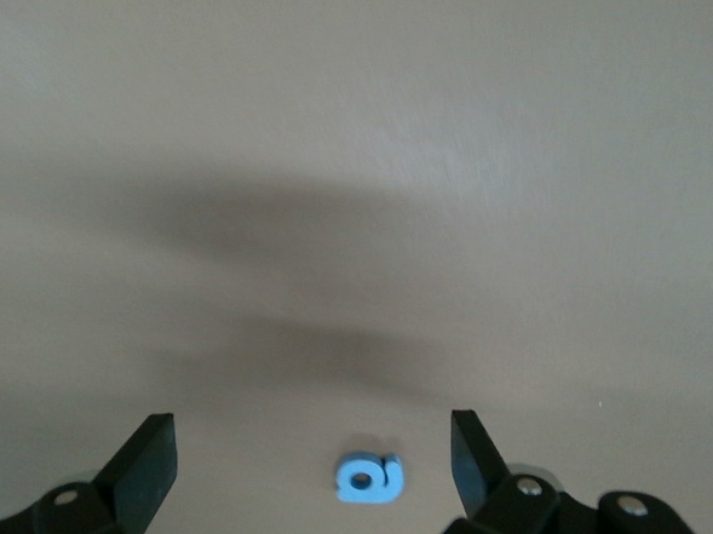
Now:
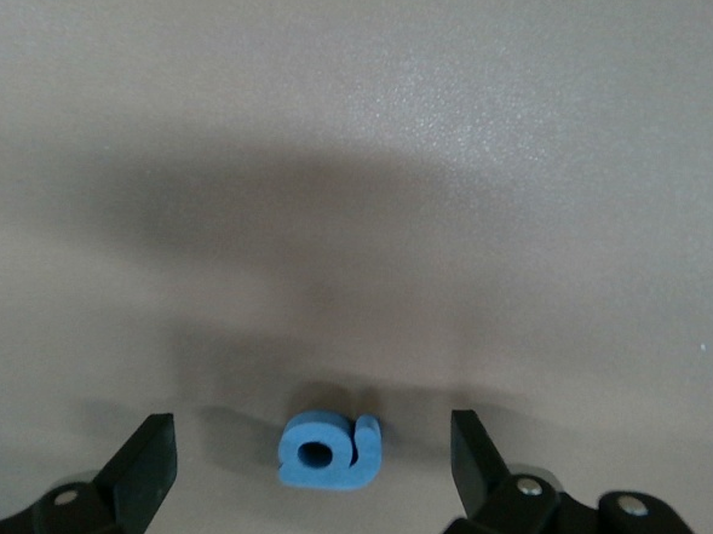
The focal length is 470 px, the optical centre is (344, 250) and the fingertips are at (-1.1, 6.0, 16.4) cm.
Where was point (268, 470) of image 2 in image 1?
[328, 492]
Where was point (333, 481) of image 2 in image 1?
[374, 497]
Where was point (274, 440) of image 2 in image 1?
[332, 472]
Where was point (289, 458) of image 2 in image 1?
[344, 484]
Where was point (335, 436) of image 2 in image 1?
[373, 468]
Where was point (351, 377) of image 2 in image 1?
[380, 431]
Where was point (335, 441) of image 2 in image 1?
[373, 471]
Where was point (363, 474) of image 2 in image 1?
[392, 491]
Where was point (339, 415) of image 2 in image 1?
[374, 455]
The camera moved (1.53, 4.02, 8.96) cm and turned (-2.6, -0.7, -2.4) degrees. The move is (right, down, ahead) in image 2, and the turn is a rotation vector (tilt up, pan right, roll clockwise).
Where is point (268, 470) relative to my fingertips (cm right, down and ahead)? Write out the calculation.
In image 1: (328, 492)
Lens distortion: small
Corrected for the turn = (328, 492) rotated by (2.6, 0.7, 2.4) degrees = (325, 465)
Shift in x = 325 - 268 = 57 px
Pixels from centre = 325 - 344 = -19 px
Depth = (focal length · move right - pixels from centre · move ahead) / shift = (470 · 1.53 - (-19) · 8.96) / 57 = (719.1 - (-170.24)) / 57 = 889.34 / 57 = 15.6 cm
Right of the camera = (x - centre x) · depth / focal length = (268 - 344) · 15.6 / 470 = -2.5 cm
Down from the camera = (y - centre y) · depth / focal length = (470 - 250) · 15.6 / 470 = 7.3 cm
From the fingertips = (right, down, depth) - fingertips = (-2.5, 7.3, 15.6) - (-1.1, 6.0, 16.4) = (-1.4, 1.3, -0.8) cm
Would closing now pinch that exact spot? maybe
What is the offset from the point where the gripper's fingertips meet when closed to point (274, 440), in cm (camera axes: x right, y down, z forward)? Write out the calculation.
In image 1: (332, 472)
Lens distortion: small
Corrected for the turn = (332, 472) rotated by (2.6, 0.7, 2.4) degrees = (329, 446)
Shift in x = 329 - 274 = 55 px
Pixels from centre = 329 - 344 = -15 px
Depth = (focal length · move right - pixels from centre · move ahead) / shift = (470 · 1.53 - (-15) · 8.96) / 55 = (719.1 - (-134.4)) / 55 = 853.5 / 55 = 15.5 cm
Right of the camera = (x - centre x) · depth / focal length = (274 - 344) · 15.5 / 470 = -2.3 cm
Down from the camera = (y - centre y) · depth / focal length = (440 - 250) · 15.5 / 470 = 6.3 cm
From the fingertips = (right, down, depth) - fingertips = (-2.3, 6.3, 15.5) - (-1.1, 6.0, 16.4) = (-1.2, 0.3, -0.9) cm
Would closing now pinch that exact spot? yes
